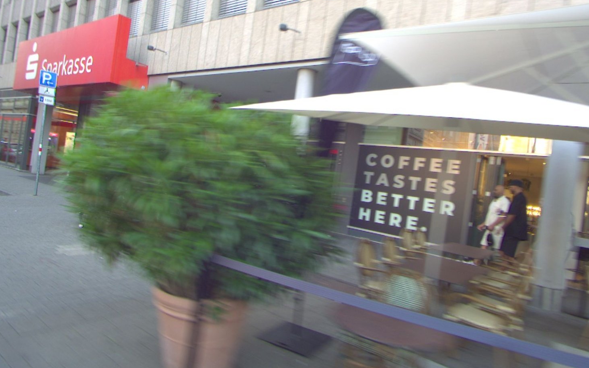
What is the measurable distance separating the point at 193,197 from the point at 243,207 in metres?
0.33

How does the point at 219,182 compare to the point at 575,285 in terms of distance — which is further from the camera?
the point at 575,285

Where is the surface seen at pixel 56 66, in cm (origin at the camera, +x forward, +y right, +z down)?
(1400, -858, -406)

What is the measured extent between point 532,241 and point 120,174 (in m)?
7.23

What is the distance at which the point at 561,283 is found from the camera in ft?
19.4

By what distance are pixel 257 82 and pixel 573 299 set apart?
8401mm

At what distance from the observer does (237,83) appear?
11348mm

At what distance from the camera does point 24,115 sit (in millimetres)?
18989

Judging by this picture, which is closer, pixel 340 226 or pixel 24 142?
pixel 340 226

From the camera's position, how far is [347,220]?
2.67 metres

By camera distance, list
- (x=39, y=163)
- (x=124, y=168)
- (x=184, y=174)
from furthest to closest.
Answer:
(x=39, y=163), (x=184, y=174), (x=124, y=168)

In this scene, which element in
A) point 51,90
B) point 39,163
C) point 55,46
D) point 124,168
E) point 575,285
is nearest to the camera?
point 124,168

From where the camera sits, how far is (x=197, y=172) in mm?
2225

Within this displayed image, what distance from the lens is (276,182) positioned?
7.93 ft

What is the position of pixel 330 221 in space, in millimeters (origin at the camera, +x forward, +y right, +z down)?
(2669, 238, 242)

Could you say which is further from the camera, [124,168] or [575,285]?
[575,285]

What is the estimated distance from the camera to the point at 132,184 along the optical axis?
2145 millimetres

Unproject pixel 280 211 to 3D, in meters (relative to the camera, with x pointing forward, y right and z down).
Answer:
(2.34, -0.08, 0.16)

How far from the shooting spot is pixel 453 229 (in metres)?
9.77

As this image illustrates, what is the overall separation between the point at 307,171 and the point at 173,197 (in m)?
0.87

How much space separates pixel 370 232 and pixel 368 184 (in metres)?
1.27

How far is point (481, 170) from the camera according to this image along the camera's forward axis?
9.62 metres

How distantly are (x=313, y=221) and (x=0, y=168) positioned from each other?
73.8 feet
